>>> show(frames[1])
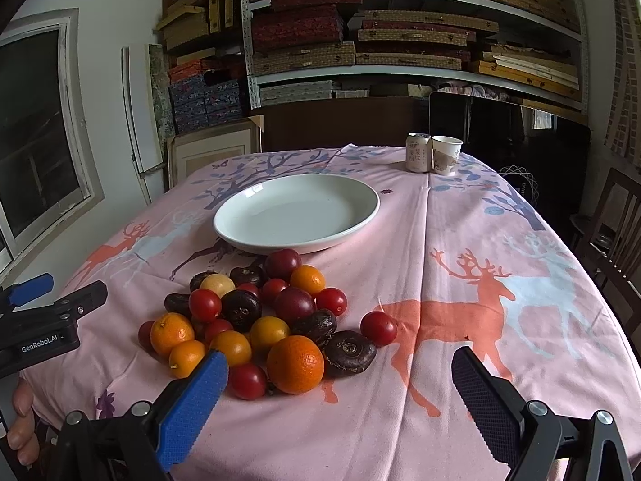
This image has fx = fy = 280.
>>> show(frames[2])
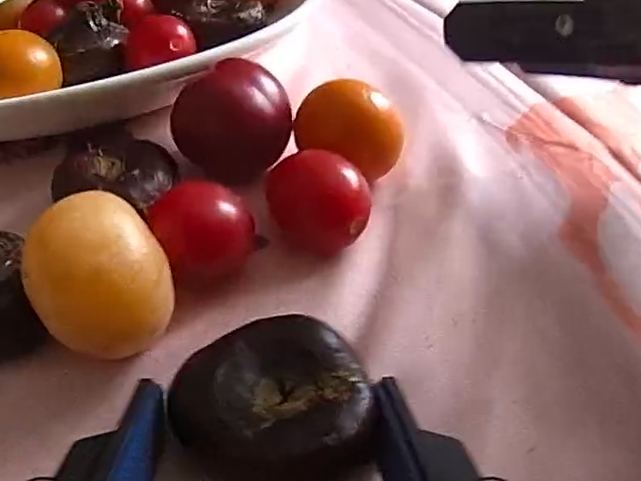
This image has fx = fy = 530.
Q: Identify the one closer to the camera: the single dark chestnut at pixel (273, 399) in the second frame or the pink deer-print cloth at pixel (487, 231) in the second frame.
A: the single dark chestnut
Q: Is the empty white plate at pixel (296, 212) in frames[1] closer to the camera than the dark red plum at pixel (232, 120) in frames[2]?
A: nope
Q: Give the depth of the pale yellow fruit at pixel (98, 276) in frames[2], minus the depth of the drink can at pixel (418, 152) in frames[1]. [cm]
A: -47.1 cm
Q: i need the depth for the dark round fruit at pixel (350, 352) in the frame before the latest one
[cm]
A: 21.3 cm
